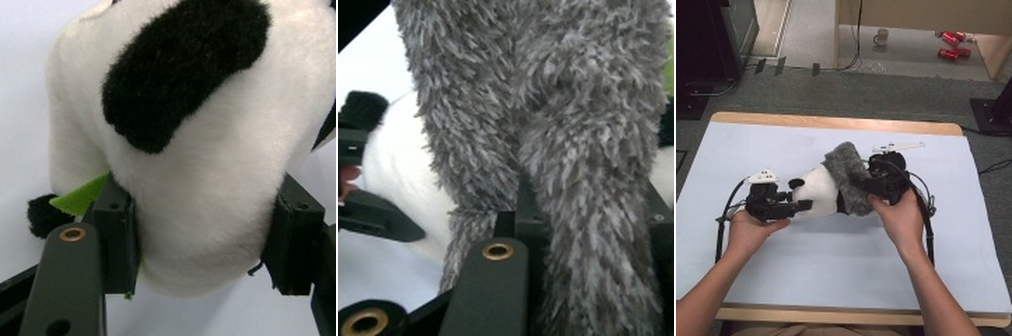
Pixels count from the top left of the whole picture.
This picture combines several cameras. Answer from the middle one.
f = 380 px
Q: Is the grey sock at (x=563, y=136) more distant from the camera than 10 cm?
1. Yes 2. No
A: 2.
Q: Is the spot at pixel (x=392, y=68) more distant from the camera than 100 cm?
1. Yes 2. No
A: 2.
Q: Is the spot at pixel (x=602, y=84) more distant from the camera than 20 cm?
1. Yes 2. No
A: 2.
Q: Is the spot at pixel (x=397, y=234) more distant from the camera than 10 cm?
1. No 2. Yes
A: 2.
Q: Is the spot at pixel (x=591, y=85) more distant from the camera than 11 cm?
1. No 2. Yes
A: 1.
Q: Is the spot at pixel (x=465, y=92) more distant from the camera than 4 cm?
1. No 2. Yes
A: 2.
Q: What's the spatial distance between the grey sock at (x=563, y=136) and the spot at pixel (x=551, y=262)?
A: 2.6 cm
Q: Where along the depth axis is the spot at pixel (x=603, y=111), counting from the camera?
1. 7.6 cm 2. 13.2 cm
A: 1.
